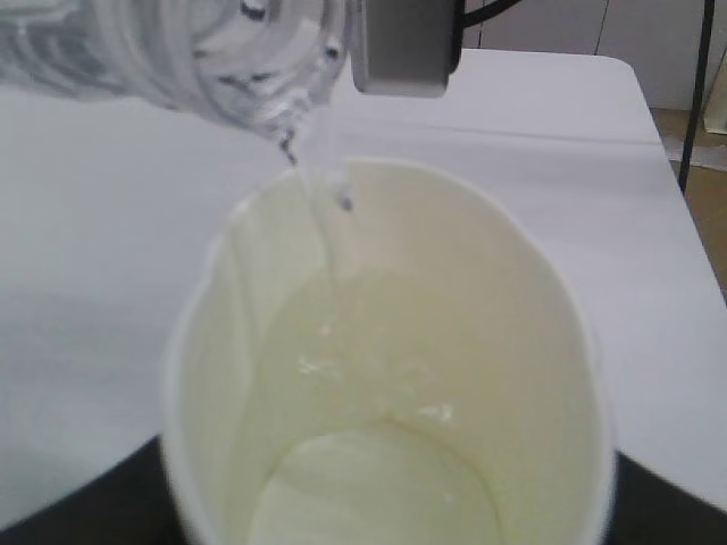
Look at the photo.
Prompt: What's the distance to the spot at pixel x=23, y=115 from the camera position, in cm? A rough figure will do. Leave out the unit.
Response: 44

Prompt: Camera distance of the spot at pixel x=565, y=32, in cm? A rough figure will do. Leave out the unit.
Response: 170

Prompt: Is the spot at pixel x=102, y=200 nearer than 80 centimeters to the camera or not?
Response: yes

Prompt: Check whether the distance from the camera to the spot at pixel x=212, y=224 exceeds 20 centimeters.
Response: yes

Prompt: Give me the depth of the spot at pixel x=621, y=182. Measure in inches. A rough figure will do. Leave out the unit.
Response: 14

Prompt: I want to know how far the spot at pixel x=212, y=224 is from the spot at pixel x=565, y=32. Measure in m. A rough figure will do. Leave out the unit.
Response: 1.67

